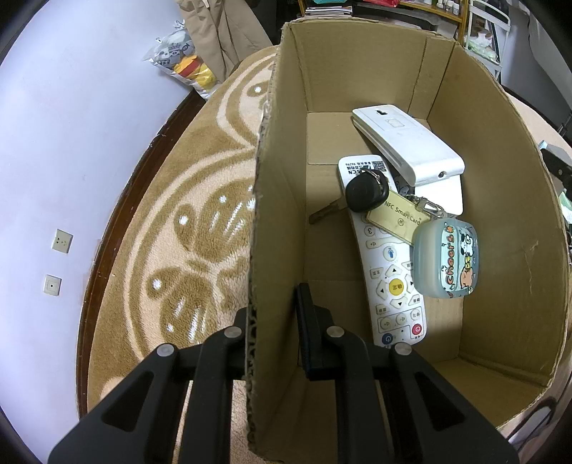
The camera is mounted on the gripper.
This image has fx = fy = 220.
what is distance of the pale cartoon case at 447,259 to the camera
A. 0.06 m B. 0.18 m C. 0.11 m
C.
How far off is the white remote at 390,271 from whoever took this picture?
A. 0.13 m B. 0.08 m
A.
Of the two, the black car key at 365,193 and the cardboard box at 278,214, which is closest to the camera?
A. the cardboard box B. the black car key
A.
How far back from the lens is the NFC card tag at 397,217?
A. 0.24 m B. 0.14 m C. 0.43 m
B.
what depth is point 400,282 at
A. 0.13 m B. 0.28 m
A.
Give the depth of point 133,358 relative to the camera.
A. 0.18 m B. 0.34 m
A.
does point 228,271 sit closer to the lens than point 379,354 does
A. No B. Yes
A.
